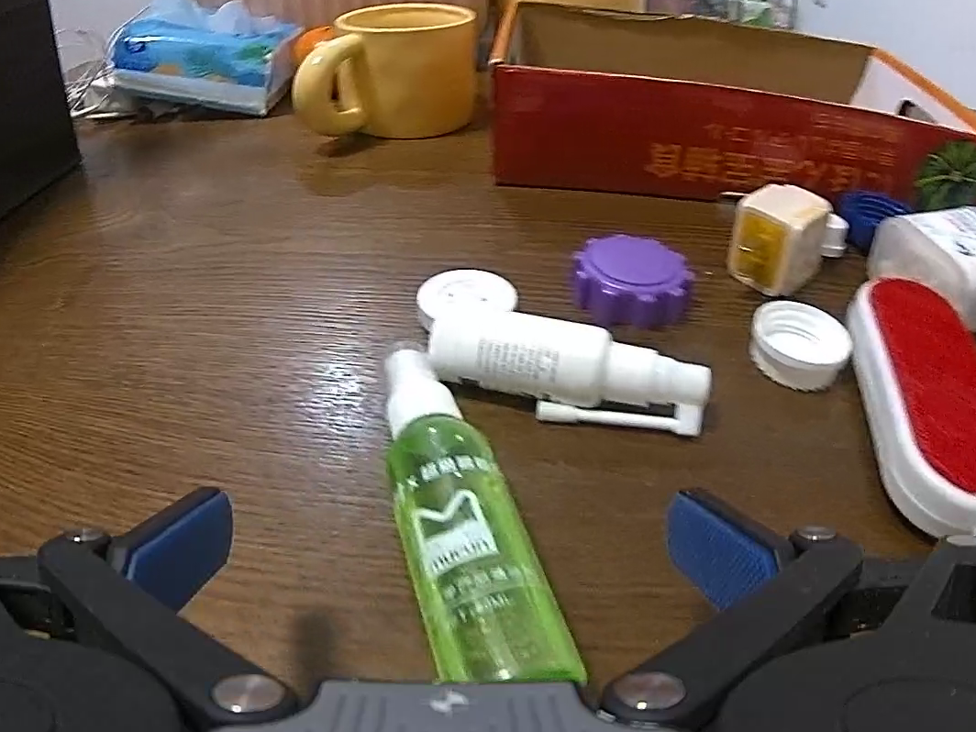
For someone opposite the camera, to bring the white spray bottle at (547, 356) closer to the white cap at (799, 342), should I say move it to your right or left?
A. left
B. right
A. left
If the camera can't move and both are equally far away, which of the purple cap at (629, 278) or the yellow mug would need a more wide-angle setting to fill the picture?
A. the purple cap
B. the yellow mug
B. the yellow mug
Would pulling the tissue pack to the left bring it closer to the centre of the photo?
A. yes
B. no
B. no
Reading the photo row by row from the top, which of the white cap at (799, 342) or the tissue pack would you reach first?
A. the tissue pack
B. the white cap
A. the tissue pack
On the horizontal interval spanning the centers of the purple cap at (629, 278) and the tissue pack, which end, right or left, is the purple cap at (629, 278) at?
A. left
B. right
B. right
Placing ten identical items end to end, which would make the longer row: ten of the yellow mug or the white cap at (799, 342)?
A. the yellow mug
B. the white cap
A. the yellow mug
